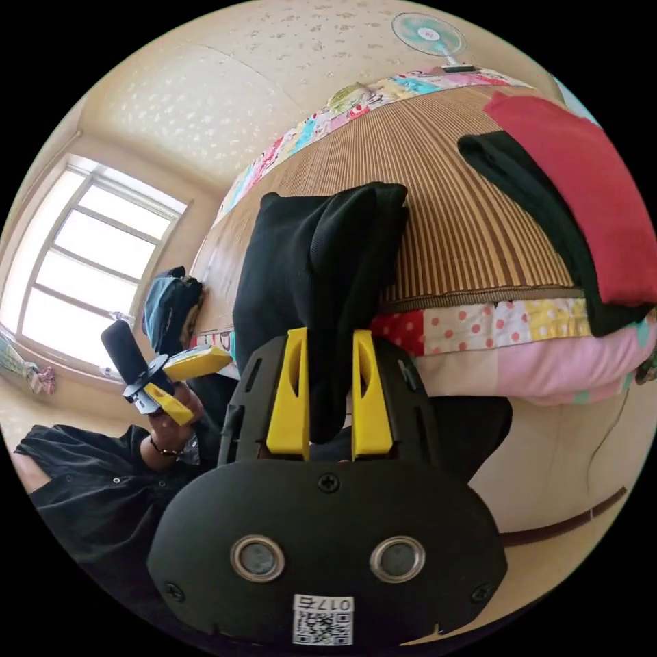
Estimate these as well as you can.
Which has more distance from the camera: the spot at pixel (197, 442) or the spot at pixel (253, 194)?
The spot at pixel (253, 194).
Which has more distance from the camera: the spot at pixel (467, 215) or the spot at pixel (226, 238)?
The spot at pixel (226, 238).
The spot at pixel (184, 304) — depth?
748 mm.
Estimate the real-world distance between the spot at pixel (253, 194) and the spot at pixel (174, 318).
802 mm.
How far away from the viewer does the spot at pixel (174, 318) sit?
717 mm.
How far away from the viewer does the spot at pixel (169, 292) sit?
688 mm.
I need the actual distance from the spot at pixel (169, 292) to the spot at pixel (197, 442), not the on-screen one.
665 mm.
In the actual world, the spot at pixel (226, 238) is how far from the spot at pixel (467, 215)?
1100 mm.
